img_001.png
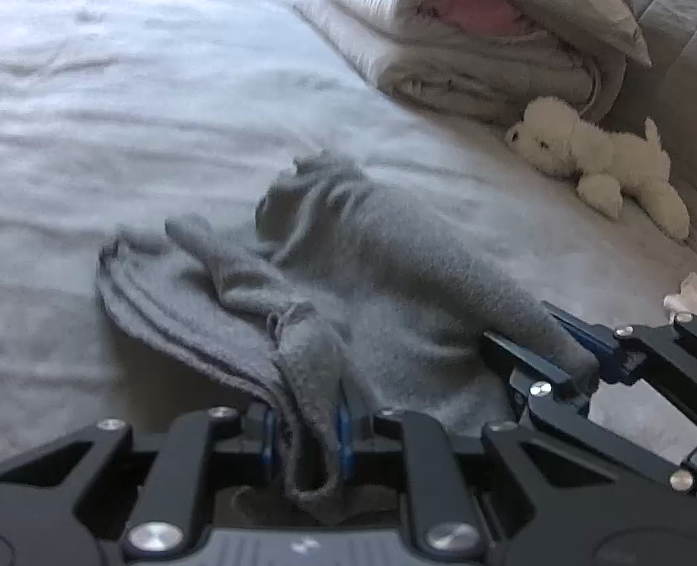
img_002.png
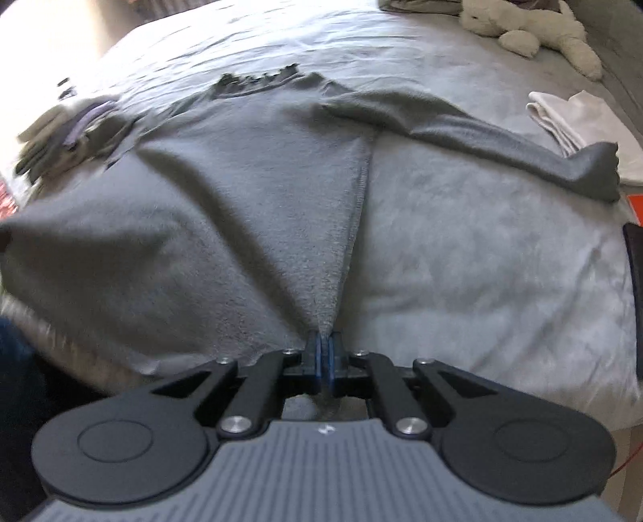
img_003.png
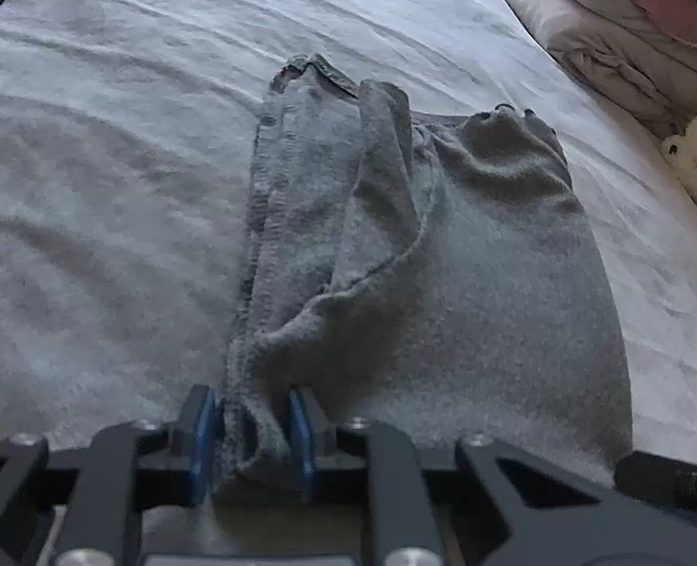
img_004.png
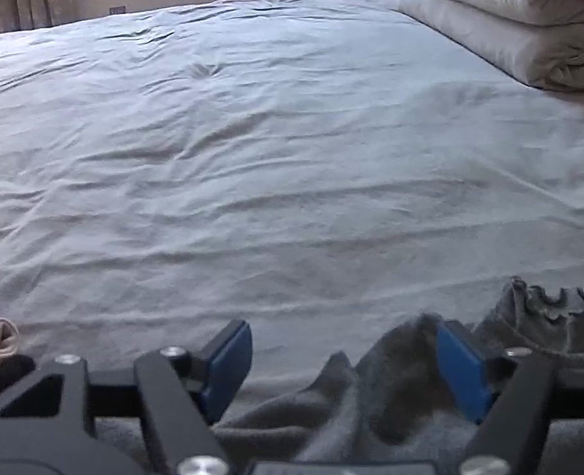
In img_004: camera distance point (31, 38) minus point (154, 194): 0.674 meters
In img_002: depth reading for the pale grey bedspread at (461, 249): 0.188 meters
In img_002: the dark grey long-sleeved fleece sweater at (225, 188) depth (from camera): 0.211 meters
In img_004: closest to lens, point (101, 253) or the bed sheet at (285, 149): point (101, 253)
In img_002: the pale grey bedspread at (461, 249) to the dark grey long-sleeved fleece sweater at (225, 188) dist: 0.175 meters
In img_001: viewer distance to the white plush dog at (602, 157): 0.631 meters
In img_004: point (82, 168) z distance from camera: 0.424 meters
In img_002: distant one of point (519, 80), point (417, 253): point (519, 80)
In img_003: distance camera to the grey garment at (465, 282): 0.198 meters
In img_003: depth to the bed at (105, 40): 0.226 meters
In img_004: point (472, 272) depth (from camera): 0.288 meters
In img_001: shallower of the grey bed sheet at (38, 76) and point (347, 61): the grey bed sheet at (38, 76)
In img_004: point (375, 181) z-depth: 0.378 meters
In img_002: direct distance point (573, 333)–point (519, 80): 0.355 meters
